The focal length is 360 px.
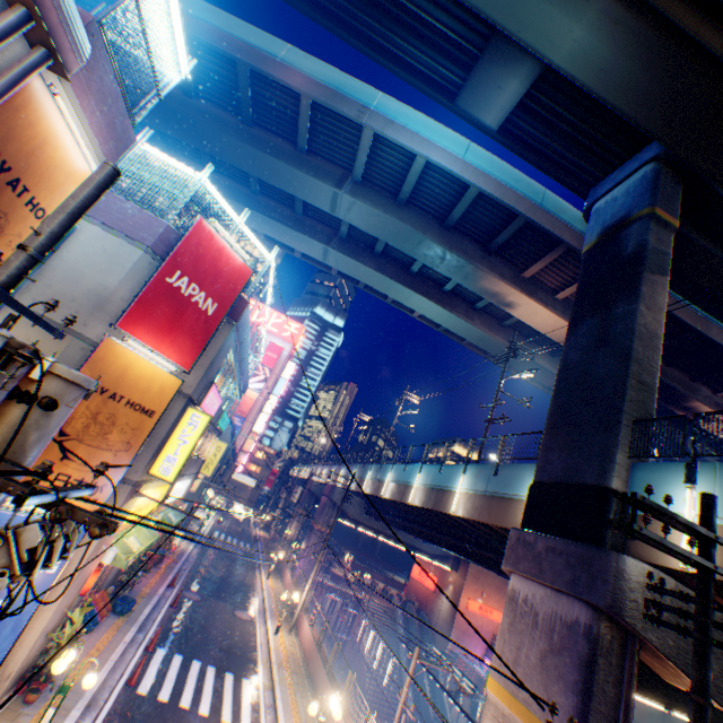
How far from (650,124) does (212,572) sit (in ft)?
116

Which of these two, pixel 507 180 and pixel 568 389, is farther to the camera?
pixel 507 180

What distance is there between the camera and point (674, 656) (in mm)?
8320

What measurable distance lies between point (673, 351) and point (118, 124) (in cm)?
3062

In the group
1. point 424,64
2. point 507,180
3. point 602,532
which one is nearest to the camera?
point 602,532

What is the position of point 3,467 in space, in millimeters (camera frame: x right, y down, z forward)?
(-3628, 1072, 3668)

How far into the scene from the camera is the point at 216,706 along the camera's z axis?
42.3 feet

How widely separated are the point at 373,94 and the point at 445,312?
14442 millimetres

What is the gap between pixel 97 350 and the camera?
9664 millimetres

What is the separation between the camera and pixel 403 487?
2377 centimetres

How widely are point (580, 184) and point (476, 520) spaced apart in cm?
1716

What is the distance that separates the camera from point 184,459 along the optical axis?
1237 cm

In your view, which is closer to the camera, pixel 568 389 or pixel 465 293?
pixel 568 389

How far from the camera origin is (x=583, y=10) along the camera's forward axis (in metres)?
11.7

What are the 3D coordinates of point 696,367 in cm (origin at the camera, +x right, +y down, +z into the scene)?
(2257, 42, 2436)

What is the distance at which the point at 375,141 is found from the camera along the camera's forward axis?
19.4 metres

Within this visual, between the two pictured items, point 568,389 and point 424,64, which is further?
point 424,64

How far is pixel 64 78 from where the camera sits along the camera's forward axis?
543 centimetres

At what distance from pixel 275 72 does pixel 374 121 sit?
18.1ft

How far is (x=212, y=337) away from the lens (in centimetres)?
1244

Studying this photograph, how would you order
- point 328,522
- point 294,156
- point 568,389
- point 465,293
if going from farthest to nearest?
1. point 328,522
2. point 465,293
3. point 294,156
4. point 568,389

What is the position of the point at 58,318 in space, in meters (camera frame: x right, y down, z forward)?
(-7.88, -1.13, 9.39)

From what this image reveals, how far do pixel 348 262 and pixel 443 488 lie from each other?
1680 cm
